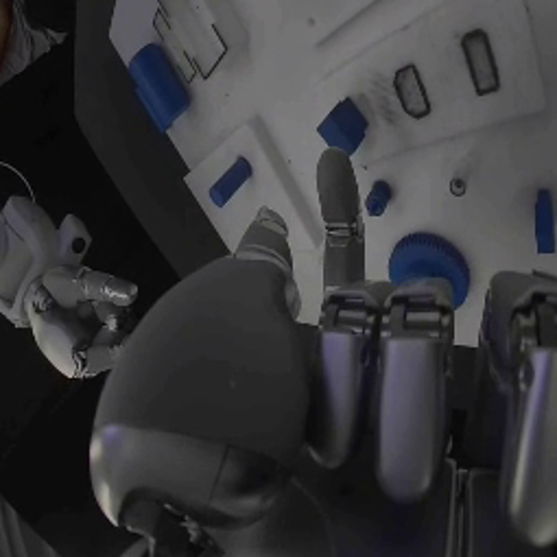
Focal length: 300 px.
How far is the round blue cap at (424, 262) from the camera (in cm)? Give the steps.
Real size ≈ 5.6 cm
Opposite edges: (394, 250), (467, 280)
Size in pixels = √((467 - 394)² + (280 - 250)²) = 79 px
Distance = focal length · real size / size in pixels = 300 · 5.6 / 79 = 21.3 cm
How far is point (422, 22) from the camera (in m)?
0.116
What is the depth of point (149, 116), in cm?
33.7
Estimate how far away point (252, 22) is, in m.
0.178
